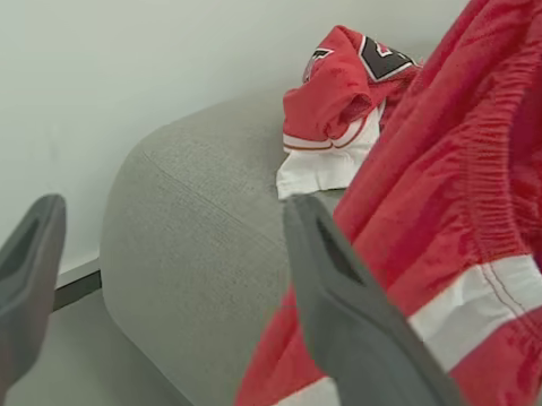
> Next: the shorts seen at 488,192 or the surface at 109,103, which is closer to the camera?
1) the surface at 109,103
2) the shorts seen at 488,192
2) the shorts seen at 488,192
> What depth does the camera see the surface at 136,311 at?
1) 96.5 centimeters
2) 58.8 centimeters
2) 58.8 centimeters
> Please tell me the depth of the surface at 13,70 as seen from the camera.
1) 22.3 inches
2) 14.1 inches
1) 22.3 inches
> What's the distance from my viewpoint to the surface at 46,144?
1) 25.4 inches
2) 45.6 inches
1) 25.4 inches
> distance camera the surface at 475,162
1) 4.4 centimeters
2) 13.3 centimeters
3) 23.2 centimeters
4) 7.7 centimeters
3) 23.2 centimeters
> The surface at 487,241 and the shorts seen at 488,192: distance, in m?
0.019 meters
